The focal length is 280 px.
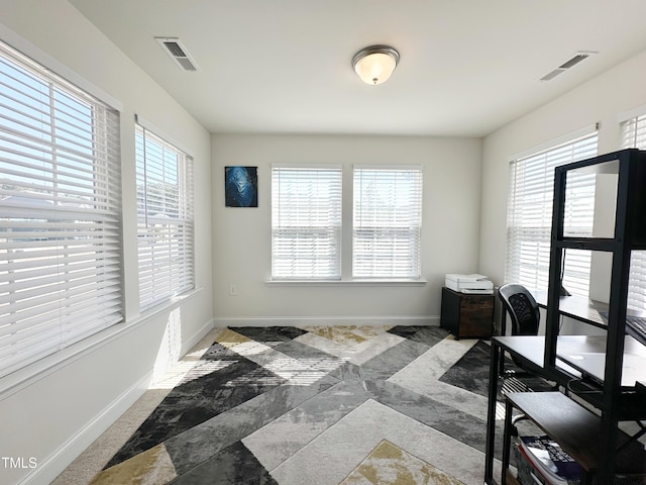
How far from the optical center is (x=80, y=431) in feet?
5.47

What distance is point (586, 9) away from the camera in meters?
1.58

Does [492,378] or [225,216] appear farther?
[225,216]

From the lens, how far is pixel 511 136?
326 cm

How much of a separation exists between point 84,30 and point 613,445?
10.3 ft

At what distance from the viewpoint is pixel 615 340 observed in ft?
2.76

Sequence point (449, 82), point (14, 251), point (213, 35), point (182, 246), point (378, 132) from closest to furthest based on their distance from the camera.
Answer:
point (14, 251) → point (213, 35) → point (449, 82) → point (182, 246) → point (378, 132)

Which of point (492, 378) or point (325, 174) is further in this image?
point (325, 174)

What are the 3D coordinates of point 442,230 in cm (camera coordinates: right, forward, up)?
(166, 387, 16)

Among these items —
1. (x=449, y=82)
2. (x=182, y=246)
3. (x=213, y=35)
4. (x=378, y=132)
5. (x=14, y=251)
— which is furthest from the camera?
(x=378, y=132)

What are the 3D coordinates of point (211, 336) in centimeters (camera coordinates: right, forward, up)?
(-138, 345, -117)

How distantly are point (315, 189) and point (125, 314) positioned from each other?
250 centimetres

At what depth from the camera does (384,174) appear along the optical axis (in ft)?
12.5

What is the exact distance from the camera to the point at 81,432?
1.67 meters

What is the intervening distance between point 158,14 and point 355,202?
2.69m

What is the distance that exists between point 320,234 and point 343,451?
2524mm

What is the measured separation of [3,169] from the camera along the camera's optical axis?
1.31 m

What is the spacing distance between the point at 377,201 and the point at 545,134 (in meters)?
1.88

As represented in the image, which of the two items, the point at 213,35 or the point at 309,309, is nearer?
the point at 213,35

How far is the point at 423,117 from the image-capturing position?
3.12 m

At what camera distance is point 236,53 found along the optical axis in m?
2.01

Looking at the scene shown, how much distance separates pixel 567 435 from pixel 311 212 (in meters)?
3.14

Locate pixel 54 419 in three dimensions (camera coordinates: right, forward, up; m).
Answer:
(-1.45, 1.50, -0.96)
